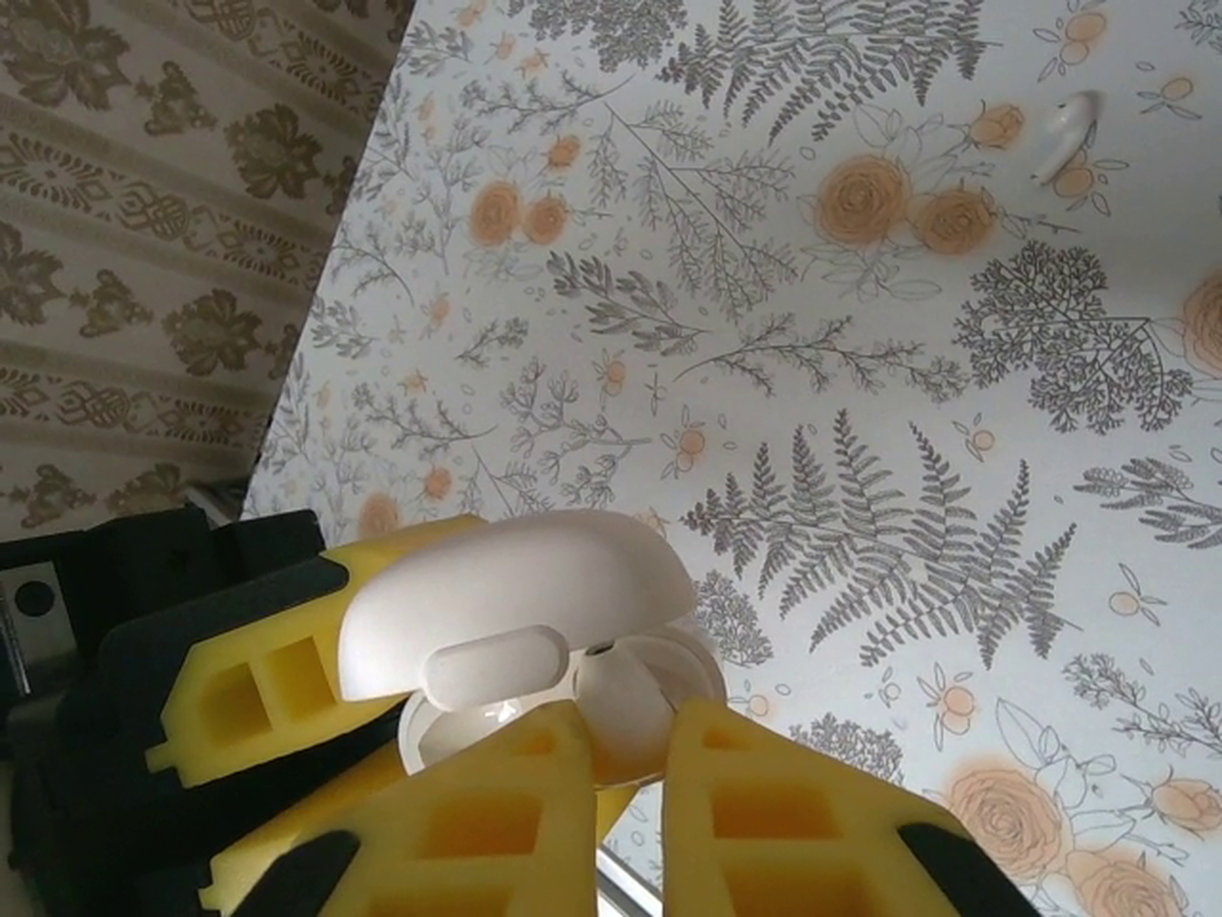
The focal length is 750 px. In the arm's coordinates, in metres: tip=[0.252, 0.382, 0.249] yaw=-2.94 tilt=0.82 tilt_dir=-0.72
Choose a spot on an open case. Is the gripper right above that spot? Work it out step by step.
Open case: at (516, 631)
Where the gripper would land: (953, 636)
Gap right in the picture ≈ -0.001 m
Gap up in the picture ≈ 0.015 m
Picture right, in the arm's axes = (cos(yaw), sin(yaw)) = (cos(-2.94), sin(-2.94)) = (-0.980, -0.200)
Picture up, in the arm's axes = (-sin(yaw), cos(yaw)) = (0.200, -0.980)
Move = gap right × picture right + gap up × picture up = -0.001 × (-0.980, -0.200) + 0.015 × (0.200, -0.980) = (0.004, -0.014) m
New position = tip + move = (0.252, 0.382) + (0.004, -0.014) = (0.256, 0.368) m
Length of the move = √(0.004² + (-0.014)²) = 0.015 m
Lined up (within 0.02 m)? 0.015 < 0.02, so yes
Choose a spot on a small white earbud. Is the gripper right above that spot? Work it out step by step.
Small white earbud: at (646, 692)
Where the gripper would land: (953, 636)
Gap right in the picture ≈ 0.007 m (measured parallel to the ground, though from here the point appears left of the landing spot)
Gap up in the picture ≈ 0.007 m (measured parallel to the ground, though from here the point appears below the landing spot)
Picture right, in the arm's axes = (cos(yaw), sin(yaw)) = (cos(-2.94), sin(-2.94)) = (-0.980, -0.200)
Picture up, in the arm's axes = (-sin(yaw), cos(yaw)) = (0.200, -0.980)
Move = gap right × picture right + gap up × picture up = 0.007 × (-0.980, -0.200) + 0.007 × (0.200, -0.980) = (-0.005, -0.008) m
New position = tip + move = (0.252, 0.382) + (-0.005, -0.008) = (0.247, 0.374) m
Length of the move = √((-0.005)² + (-0.008)²) = 0.009 m
Lined up (within 0.02 m)? 0.009 < 0.02, so yes
